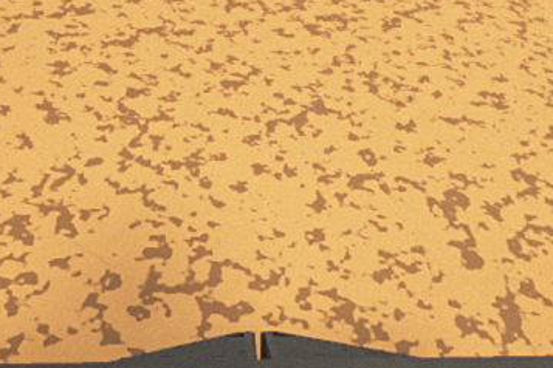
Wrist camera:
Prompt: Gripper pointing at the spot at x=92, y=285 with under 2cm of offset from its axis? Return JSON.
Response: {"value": false}

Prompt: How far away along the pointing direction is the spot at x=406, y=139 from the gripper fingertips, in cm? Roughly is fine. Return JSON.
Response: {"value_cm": 10}

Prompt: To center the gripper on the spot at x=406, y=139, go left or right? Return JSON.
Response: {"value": "right"}

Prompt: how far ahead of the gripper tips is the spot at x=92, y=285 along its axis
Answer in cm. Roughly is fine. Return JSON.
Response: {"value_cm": 3}

